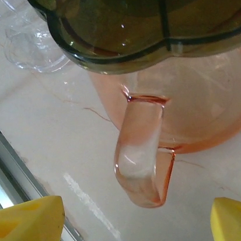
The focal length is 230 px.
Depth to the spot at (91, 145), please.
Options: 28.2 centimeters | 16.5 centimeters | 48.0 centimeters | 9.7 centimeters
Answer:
16.5 centimeters
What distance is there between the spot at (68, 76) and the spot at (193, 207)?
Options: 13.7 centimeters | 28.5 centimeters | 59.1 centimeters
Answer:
13.7 centimeters
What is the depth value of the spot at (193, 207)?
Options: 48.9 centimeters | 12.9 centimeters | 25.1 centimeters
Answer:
12.9 centimeters
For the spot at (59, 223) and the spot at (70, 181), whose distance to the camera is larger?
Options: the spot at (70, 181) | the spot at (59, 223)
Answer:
the spot at (70, 181)
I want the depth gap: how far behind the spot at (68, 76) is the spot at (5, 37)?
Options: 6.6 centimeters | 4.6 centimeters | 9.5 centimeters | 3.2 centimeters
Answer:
4.6 centimeters
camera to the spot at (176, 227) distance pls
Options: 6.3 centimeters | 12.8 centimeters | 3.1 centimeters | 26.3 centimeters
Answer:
12.8 centimeters
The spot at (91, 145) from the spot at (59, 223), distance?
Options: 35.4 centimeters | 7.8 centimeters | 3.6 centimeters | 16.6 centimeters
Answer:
7.8 centimeters
